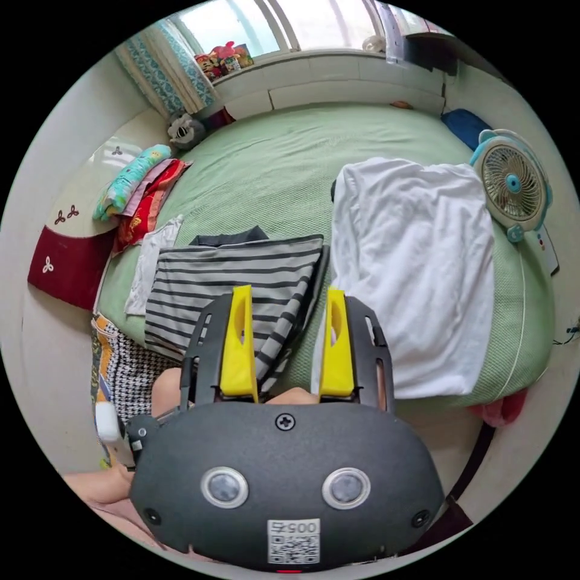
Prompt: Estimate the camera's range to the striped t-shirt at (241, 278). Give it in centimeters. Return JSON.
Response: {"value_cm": 35.8}

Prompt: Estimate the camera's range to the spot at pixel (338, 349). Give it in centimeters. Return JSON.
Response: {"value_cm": 7.4}

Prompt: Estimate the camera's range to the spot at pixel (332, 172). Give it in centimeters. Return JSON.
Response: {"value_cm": 39.8}

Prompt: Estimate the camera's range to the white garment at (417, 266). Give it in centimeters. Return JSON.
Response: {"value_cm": 15.9}

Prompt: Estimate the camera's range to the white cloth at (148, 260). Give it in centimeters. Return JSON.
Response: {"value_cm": 50.8}

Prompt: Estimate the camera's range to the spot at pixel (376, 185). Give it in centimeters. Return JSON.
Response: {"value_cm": 18.3}

